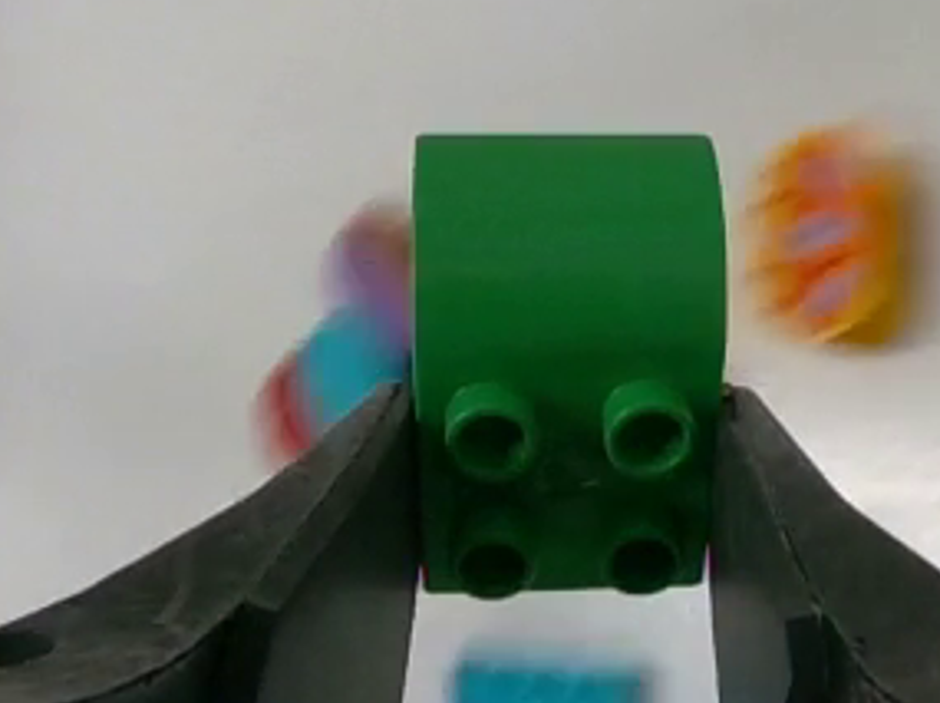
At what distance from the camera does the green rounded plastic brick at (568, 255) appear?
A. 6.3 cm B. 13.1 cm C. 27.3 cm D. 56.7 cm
B

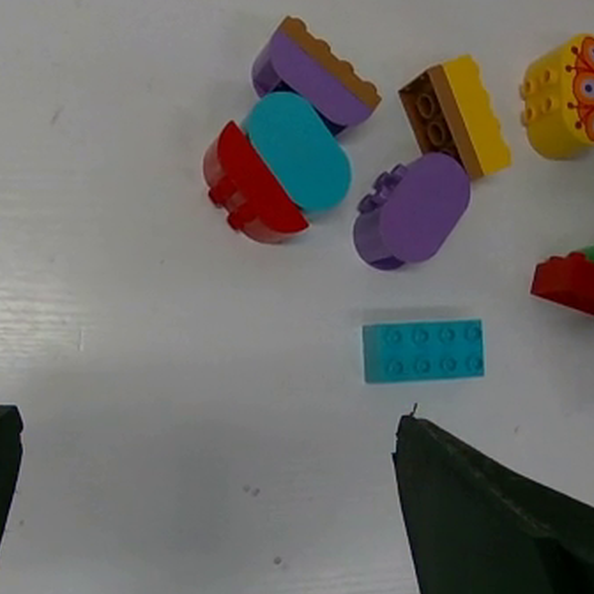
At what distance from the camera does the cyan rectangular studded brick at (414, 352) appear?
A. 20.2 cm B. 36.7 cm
B

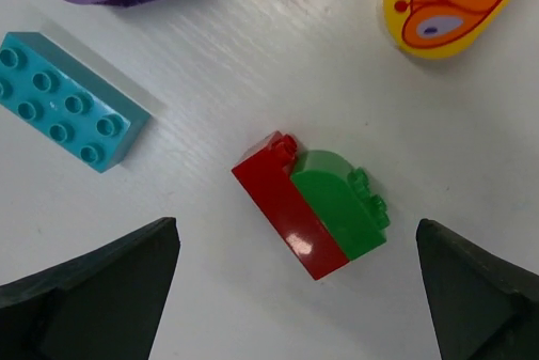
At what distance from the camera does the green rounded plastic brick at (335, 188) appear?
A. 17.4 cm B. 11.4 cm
A

